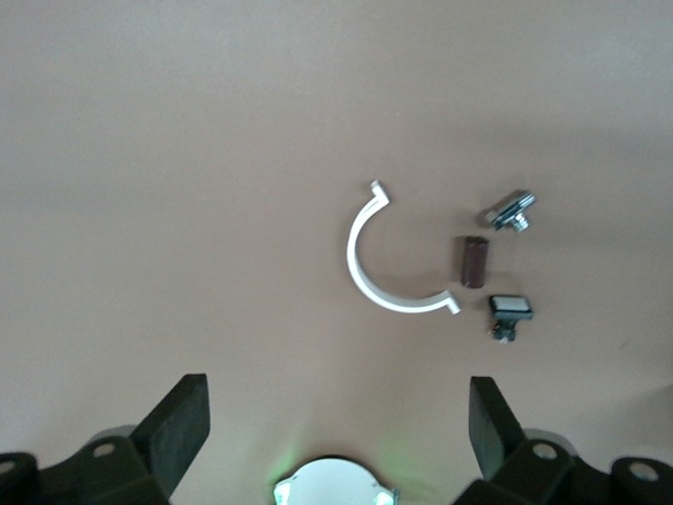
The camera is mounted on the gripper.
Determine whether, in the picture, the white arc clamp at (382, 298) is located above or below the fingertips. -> above
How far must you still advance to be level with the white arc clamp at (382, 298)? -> 41.3 cm
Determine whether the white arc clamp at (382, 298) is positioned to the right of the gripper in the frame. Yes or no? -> yes
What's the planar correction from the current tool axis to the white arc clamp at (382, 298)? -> right by 3.0 cm / down by 5.8 cm
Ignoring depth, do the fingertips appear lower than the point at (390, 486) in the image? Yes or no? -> no
